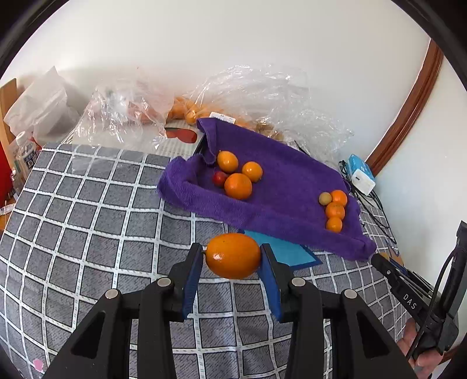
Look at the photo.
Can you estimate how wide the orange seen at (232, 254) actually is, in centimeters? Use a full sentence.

The physical width of the orange seen at (232, 254) comes out to 3.5 cm.

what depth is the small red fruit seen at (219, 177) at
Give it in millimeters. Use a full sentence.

From the viewpoint of this photo, the small red fruit seen at (219, 177) is 253 mm away.

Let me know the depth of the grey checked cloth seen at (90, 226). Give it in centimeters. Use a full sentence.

The grey checked cloth seen at (90, 226) is at a depth of 16.2 cm.

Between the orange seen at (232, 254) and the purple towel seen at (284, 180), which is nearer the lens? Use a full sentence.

Looking at the purple towel seen at (284, 180) and the orange seen at (232, 254), the camera sits closer to the orange.

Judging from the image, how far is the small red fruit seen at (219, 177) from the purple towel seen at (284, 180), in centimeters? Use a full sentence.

The estimated distance from the purple towel seen at (284, 180) to the small red fruit seen at (219, 177) is 14.4 cm.

